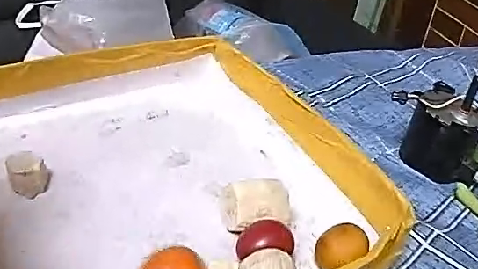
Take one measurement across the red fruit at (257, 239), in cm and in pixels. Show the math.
Physical size ~ 3.1 cm
Edge pixels: (236, 242), (292, 235)
Size in pixels = sqrt((292 - 236)**2 + (242 - 235)**2) = 56 px
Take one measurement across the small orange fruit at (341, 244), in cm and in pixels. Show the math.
Physical size ~ 3.3 cm
Edge pixels: (314, 258), (366, 233)
Size in pixels = sqrt((366 - 314)**2 + (258 - 233)**2) = 58 px
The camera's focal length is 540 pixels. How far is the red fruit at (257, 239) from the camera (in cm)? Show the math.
Distance from the camera = focal length * physical size / size in pixels = 540 * 3.1 / 56 = 29.9 cm
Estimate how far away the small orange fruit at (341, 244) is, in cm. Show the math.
Distance from the camera = focal length * physical size / size in pixels = 540 * 3.3 / 58 = 30.7 cm
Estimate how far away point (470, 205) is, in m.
0.371
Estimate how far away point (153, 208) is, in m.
0.328
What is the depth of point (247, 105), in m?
0.409
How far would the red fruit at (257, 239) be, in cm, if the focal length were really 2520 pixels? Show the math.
Distance from the camera = focal length * physical size / size in pixels = 2520 * 3.1 / 56 = 139.5 cm
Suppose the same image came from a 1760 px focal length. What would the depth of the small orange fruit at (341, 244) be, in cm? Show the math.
Distance from the camera = focal length * physical size / size in pixels = 1760 * 3.3 / 58 = 100.1 cm
